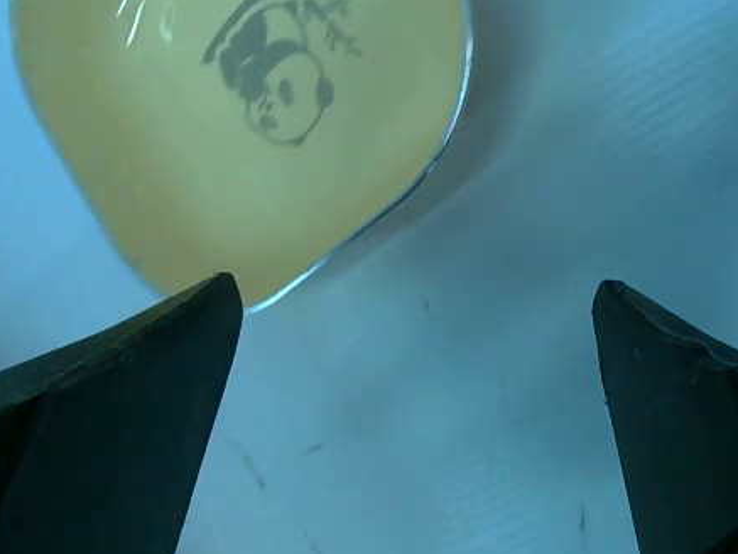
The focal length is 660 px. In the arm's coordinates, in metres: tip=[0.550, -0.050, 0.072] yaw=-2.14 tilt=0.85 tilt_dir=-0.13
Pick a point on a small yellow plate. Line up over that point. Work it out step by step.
Small yellow plate: at (240, 61)
Spot straight below the gripper: (495, 260)
Gap right in the image: about -0.086 m
Gap up in the image: about 0.059 m
Image right, in the arm's axes = (cos(yaw), sin(yaw)) = (cos(-2.14), sin(-2.14)) = (-0.539, -0.842)
Image up, in the arm's axes = (-sin(yaw), cos(yaw)) = (0.842, -0.539)
Move = gap right * image right + gap up * image up = -0.086 * (-0.539, -0.842) + 0.059 * (0.842, -0.539) = (0.096, 0.041) m
Goal = tip + move = (0.550, -0.050) + (0.096, 0.041) = (0.646, -0.009) m
Length of the move = sqrt(0.096^2 + 0.041^2) = 0.104 m
Already lined up (within 0.02 m)? 0.104 >= 0.02, so no
